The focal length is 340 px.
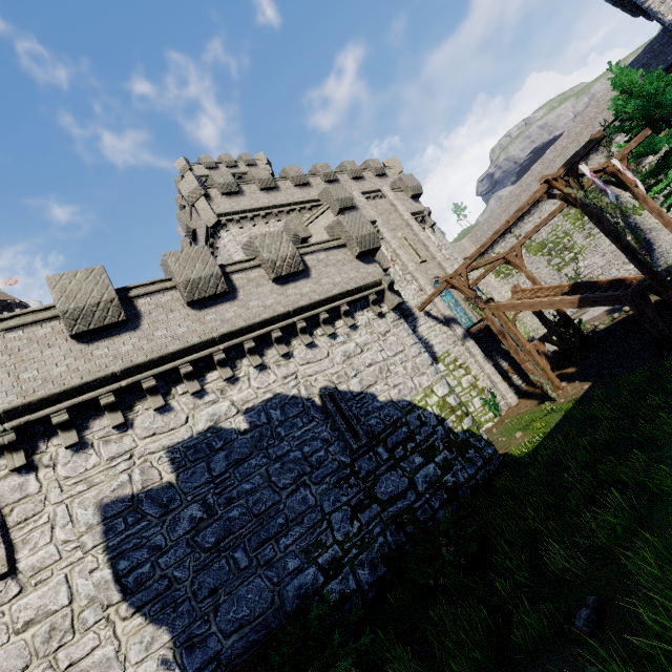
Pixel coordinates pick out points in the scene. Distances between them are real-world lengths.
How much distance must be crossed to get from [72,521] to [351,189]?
93.1 feet

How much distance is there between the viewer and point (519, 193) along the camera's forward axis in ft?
128

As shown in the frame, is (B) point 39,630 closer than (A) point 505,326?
Yes

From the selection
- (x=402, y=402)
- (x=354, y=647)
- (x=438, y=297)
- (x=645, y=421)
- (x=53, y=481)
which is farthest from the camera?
(x=438, y=297)

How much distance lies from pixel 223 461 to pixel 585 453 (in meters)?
10.0

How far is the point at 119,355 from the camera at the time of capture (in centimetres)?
909

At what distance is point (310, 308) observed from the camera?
12.2m

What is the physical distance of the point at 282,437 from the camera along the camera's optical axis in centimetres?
1010

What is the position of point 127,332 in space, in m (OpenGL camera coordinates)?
(-5.87, 0.10, -9.46)

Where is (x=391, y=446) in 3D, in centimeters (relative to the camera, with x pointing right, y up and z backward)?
(184, -370, -1121)

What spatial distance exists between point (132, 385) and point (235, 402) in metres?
2.76

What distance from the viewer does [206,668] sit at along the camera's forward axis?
7.22 m

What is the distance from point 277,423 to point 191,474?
8.67ft

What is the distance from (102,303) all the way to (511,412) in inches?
758

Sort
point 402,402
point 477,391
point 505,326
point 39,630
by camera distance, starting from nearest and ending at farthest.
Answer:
point 39,630 → point 402,402 → point 505,326 → point 477,391

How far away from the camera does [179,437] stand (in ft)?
29.9

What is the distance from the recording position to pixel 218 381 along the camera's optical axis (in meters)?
10.2

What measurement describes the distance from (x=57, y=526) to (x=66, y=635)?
2.07 m

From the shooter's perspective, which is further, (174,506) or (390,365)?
(390,365)

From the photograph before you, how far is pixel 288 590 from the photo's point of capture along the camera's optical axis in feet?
27.5

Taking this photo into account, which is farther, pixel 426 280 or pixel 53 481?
pixel 426 280

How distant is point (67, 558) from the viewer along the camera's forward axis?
23.8 ft

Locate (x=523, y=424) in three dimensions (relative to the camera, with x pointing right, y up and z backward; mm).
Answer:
(8498, -4023, -15234)
